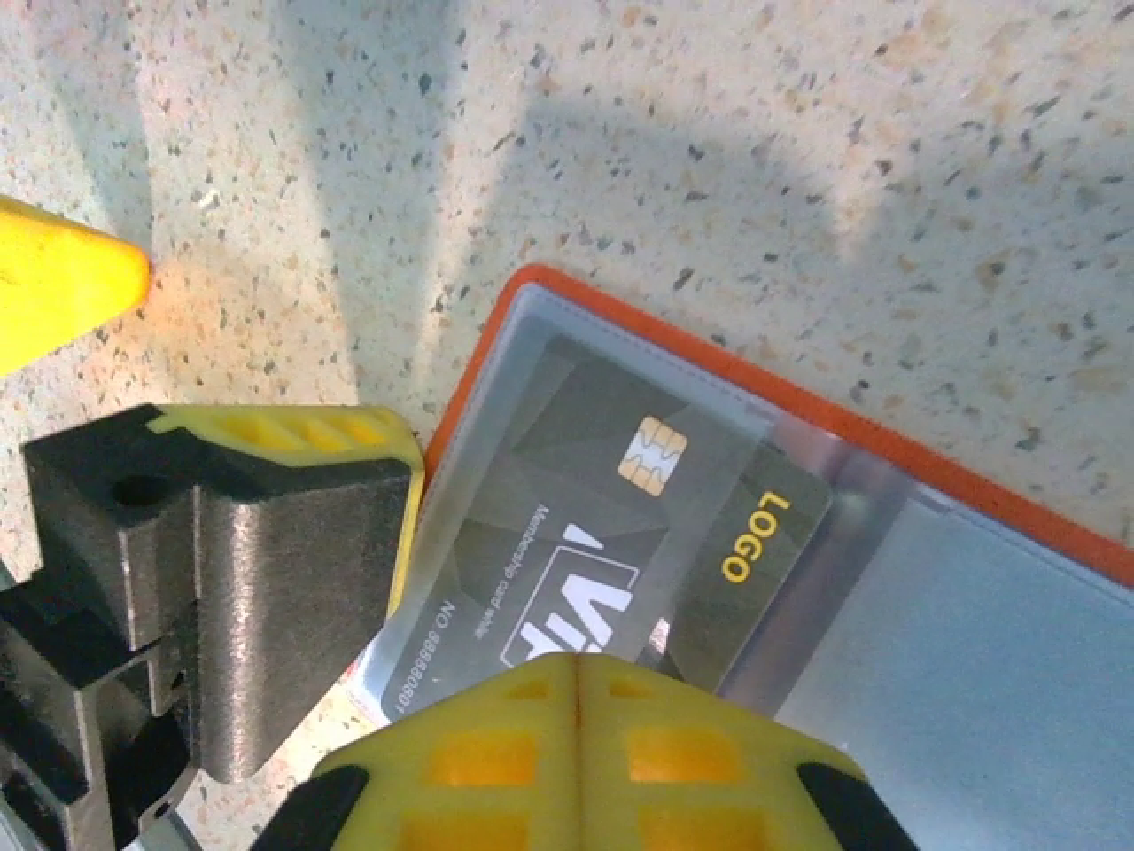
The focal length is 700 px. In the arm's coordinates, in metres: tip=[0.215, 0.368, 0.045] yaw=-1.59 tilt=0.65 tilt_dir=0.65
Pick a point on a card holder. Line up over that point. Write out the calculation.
Card holder: at (993, 603)
Going straight down, the gripper lands at: (651, 637)
Error right in the image ≈ 0.051 m
Error up in the image ≈ 0.011 m
Image right, in the arm's axes = (cos(yaw), sin(yaw)) = (cos(-1.59), sin(-1.59)) = (-0.019, -1.000)
Image up, in the arm's axes = (-sin(yaw), cos(yaw)) = (1.000, -0.019)
Move = error right · image right + error up · image up = 0.051 · (-0.019, -1.000) + 0.011 · (1.000, -0.019) = (0.010, -0.051) m
Target = tip + move = (0.215, 0.368) + (0.010, -0.051) = (0.225, 0.317) m
Distance to move = √(0.010² + (-0.051)²) = 0.052 m
Lined up before moving (within 0.02 m)? 0.052 ≥ 0.02, so no
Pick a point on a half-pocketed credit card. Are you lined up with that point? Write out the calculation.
Half-pocketed credit card: at (603, 513)
Going straight down, the gripper lands at: (651, 637)
Error right in the image ≈ -0.008 m
Error up in the image ≈ 0.021 m
Image right, in the arm's axes = (cos(yaw), sin(yaw)) = (cos(-1.59), sin(-1.59)) = (-0.019, -1.000)
Image up, in the arm's axes = (-sin(yaw), cos(yaw)) = (1.000, -0.019)
Move = error right · image right + error up · image up = -0.008 · (-0.019, -1.000) + 0.021 · (1.000, -0.019) = (0.021, 0.008) m
Target = tip + move = (0.215, 0.368) + (0.021, 0.008) = (0.236, 0.376) m
Distance to move = √(0.021² + 0.008²) = 0.022 m
Lined up (within 0.02 m)? 0.022 ≥ 0.02, so no
